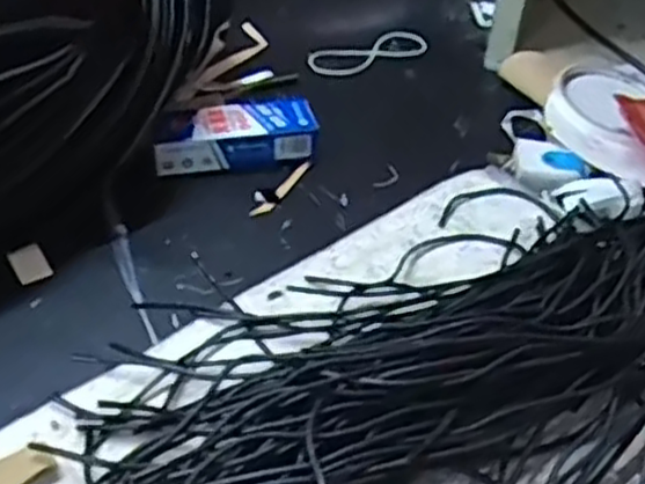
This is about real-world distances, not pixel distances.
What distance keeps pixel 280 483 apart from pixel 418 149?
1.026 feet

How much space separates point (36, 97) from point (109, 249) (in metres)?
0.089

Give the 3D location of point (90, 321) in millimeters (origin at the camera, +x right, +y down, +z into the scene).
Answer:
(-116, 40, 425)

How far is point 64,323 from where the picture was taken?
42.5 centimetres

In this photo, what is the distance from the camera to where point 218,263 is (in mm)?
470

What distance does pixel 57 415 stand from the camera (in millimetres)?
350

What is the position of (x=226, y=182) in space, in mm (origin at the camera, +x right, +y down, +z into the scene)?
(-60, -37, 527)

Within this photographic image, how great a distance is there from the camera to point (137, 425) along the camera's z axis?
34.4 centimetres

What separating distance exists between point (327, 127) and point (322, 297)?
0.193m

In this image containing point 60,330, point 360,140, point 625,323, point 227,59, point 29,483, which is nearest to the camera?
point 29,483

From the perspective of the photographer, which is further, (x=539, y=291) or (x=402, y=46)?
(x=402, y=46)

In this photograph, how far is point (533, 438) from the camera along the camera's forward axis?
0.353m

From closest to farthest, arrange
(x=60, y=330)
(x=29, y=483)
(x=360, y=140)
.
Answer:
(x=29, y=483) → (x=60, y=330) → (x=360, y=140)

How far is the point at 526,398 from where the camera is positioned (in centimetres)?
34.4

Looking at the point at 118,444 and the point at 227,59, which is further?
the point at 227,59

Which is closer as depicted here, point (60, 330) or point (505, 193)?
point (60, 330)

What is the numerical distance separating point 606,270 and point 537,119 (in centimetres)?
22.4

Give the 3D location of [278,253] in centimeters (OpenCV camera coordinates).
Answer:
(-2.5, 0.6, 48.0)

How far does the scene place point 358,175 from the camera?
1.779ft

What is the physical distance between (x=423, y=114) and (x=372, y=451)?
1.095 feet

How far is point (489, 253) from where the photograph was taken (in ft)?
1.473

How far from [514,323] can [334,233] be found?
164mm

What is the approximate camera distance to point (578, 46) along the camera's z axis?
2.131ft
